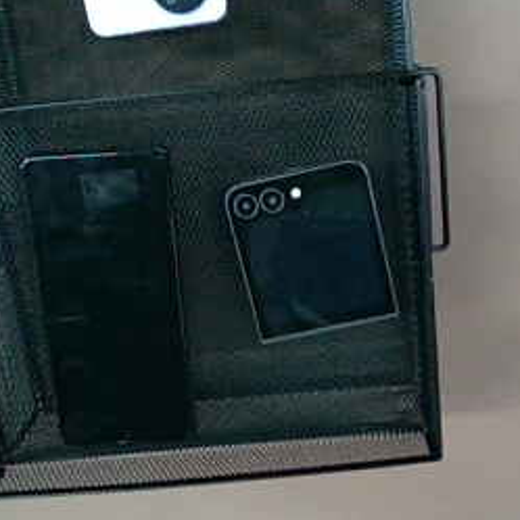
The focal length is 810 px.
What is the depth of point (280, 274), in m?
0.40
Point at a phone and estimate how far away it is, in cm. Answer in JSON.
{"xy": [101, 207], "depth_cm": 40.1}
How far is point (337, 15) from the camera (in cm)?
50.5
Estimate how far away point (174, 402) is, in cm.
43.2
